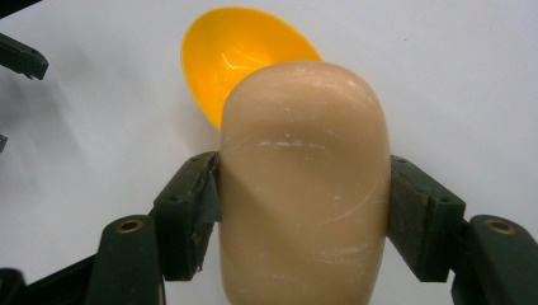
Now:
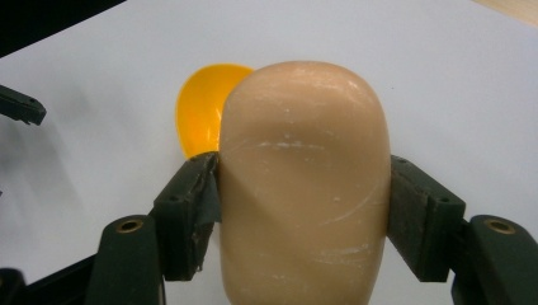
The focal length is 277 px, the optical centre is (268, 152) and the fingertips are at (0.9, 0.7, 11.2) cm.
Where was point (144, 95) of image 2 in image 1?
[147, 52]
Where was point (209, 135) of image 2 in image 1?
[217, 82]
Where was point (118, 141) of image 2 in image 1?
[122, 97]
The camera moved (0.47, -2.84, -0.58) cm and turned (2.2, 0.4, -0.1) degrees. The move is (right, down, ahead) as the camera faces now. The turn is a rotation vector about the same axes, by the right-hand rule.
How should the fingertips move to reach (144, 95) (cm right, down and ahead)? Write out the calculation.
In image 1: (147, 52)
Lens distortion: small
Corrected for the turn = (147, 52) rotated by (-2.2, -0.4, 0.1) degrees = (146, 63)
Shift in y = 63 - 95 = -32 px
Pixels from centre = 63 - 152 = -89 px
Depth = (focal length · move down - pixels from centre · move ahead) / shift = (277 · (-2.84) - (-89) · (-0.58)) / (-32) = (-786.68 - 51.62) / (-32) = -838.3 / (-32) = 26.2 cm
Right of the camera ≈ -11.9 cm
Down from the camera ≈ -5.4 cm
From the fingertips = (right, down, depth) - fingertips = (-11.9, -5.4, 26.2) - (0.9, 0.7, 11.2) = (-12.8, -6.1, 15.0) cm
Between the fingers? no
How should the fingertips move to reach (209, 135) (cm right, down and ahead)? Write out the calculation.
In image 1: (217, 82)
Lens distortion: small
Corrected for the turn = (217, 82) rotated by (-2.2, -0.4, 0.1) degrees = (216, 93)
Shift in y = 93 - 135 = -42 px
Pixels from centre = 93 - 152 = -59 px
Depth = (focal length · move down - pixels from centre · move ahead) / shift = (277 · (-2.84) - (-59) · (-0.58)) / (-42) = (-786.68 - 34.22) / (-42) = -820.9 / (-42) = 19.5 cm
Right of the camera = (x - centre x) · depth / focal length = (209 - 268) · 19.5 / 277 = -4.2 cm
Down from the camera = (y - centre y) · depth / focal length = (135 - 152) · 19.5 / 277 = -1.2 cm
From the fingertips = (right, down, depth) - fingertips = (-4.2, -1.2, 19.5) - (0.9, 0.7, 11.2) = (-5.1, -1.9, 8.3) cm
Between the fingers? no
